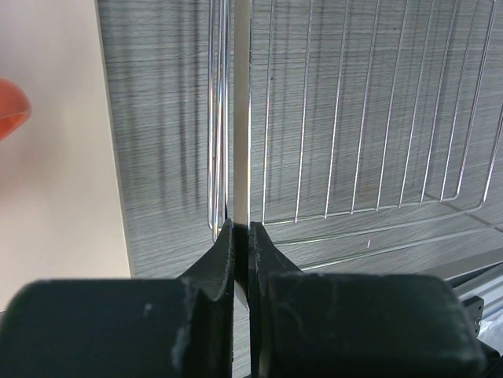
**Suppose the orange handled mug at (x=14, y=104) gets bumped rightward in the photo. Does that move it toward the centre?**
Yes.

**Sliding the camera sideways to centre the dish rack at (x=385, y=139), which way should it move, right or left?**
Right.

